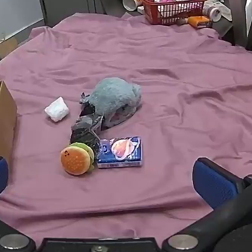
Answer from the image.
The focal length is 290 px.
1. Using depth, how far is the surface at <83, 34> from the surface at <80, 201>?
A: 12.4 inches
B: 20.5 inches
B
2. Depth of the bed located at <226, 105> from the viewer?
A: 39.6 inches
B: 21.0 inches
B
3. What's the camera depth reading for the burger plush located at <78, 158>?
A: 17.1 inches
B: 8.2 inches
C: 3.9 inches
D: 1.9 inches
A
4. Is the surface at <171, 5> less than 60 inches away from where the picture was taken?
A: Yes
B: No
A
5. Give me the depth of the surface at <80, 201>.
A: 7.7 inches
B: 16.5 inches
B
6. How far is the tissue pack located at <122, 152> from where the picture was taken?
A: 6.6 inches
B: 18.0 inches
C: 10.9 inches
B
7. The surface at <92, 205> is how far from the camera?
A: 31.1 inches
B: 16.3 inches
B
